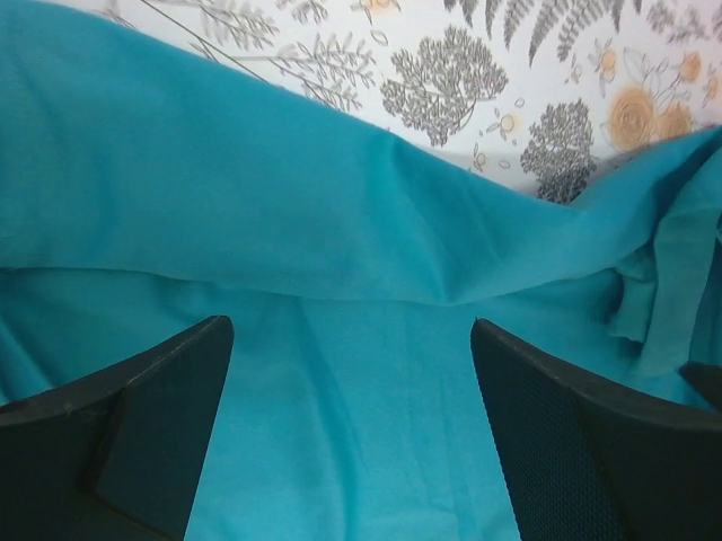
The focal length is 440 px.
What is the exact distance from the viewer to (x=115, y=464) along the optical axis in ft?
0.259

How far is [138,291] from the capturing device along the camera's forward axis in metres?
0.194

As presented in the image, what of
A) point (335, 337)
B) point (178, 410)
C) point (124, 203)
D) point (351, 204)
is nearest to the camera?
point (178, 410)

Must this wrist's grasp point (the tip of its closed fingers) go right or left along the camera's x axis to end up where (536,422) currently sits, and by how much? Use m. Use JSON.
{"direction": "right", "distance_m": 0.042}

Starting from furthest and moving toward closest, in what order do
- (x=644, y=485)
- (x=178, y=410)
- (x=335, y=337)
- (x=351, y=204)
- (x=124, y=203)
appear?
(x=335, y=337) → (x=351, y=204) → (x=124, y=203) → (x=178, y=410) → (x=644, y=485)

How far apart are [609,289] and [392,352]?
0.162m

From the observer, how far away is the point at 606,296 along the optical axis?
0.298 metres

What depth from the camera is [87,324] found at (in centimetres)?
19.1

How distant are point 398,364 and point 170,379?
0.562 ft

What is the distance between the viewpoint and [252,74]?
19.8 cm

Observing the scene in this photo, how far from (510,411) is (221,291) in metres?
0.147

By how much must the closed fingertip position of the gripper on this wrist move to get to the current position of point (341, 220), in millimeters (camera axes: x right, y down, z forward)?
(-4, -44, 67)

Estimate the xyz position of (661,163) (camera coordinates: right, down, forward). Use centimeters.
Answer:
(19.0, -6.8, 26.8)

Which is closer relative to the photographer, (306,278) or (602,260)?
(306,278)

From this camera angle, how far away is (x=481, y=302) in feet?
0.878

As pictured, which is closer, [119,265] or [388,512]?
[119,265]

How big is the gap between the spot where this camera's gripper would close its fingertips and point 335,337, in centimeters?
9.1

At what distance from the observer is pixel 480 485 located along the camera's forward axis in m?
0.302

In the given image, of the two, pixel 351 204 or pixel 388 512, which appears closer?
pixel 351 204

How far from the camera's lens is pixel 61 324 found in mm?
188

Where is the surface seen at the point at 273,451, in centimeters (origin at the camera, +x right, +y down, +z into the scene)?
(-4.3, 9.6, 24.0)

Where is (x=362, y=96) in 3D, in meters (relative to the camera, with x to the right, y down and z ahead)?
(0.005, -0.088, 0.218)

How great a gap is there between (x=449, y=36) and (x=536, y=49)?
0.186ft

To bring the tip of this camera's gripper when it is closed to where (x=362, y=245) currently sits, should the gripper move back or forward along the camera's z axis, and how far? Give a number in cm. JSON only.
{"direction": "forward", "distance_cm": 7.3}

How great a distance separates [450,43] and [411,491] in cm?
26.4

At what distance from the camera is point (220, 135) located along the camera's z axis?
0.190m

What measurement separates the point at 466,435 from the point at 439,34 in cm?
23.9
